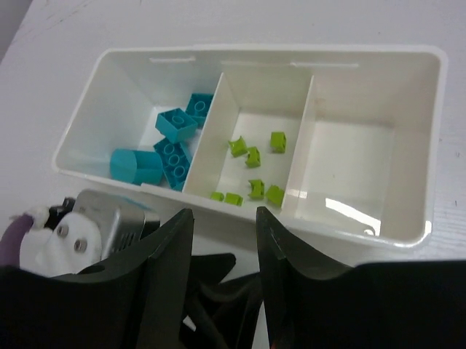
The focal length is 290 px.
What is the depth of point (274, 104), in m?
0.303
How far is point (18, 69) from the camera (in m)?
0.522
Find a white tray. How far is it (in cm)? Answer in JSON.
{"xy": [357, 109], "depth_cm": 27.1}
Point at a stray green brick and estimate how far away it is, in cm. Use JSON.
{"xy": [277, 138], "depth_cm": 28.8}
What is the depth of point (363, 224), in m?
0.254
